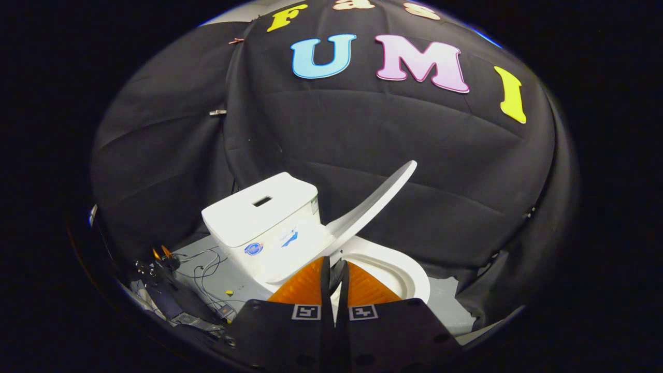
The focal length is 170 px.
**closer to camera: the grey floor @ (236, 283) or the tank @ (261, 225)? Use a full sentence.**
Out of the grey floor @ (236, 283) and the tank @ (261, 225), closest to the camera is the tank.

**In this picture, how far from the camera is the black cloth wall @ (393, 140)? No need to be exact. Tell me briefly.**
The black cloth wall @ (393, 140) sits 59 cm from the camera.

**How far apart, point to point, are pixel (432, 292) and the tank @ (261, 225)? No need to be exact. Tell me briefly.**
The distance from pixel (432, 292) to the tank @ (261, 225) is 95 cm.

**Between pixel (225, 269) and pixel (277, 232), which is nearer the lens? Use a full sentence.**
Between pixel (277, 232) and pixel (225, 269), the one that comes first in depth is pixel (277, 232).

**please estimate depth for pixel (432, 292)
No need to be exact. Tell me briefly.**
Looking through the camera, pixel (432, 292) is about 67 cm away.

